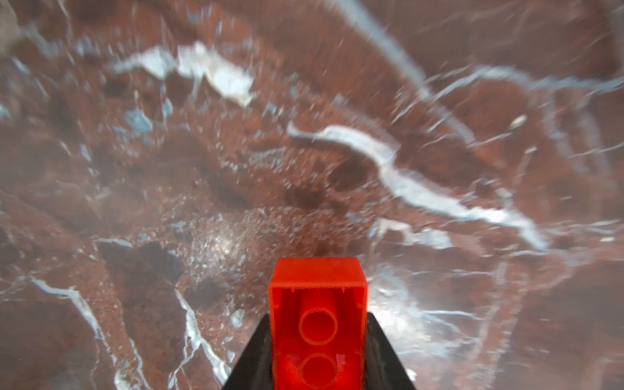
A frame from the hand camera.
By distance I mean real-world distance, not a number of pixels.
<question>Any idea how far the point at (x=92, y=275) is from the point at (x=175, y=137)? Reply in plain English.</question>
<answer>Going straight from the point at (x=92, y=275) to the point at (x=175, y=137) covers 7.1 cm.</answer>
<question>What's the depth of the point at (x=55, y=308) in this frame? Reply in plain English.</question>
<answer>The point at (x=55, y=308) has a depth from the camera of 11.8 cm.</answer>
<question>depth from camera for the point at (x=116, y=175)
Reply in plain English.</question>
<answer>The distance between the camera and the point at (x=116, y=175) comes out to 10.7 cm.</answer>
<question>Tell me how far into the scene the point at (x=92, y=275) sits, measured from the camera. Reply in plain English.</question>
<answer>Along the camera's viewing axis, the point at (x=92, y=275) is 11.5 cm out.</answer>
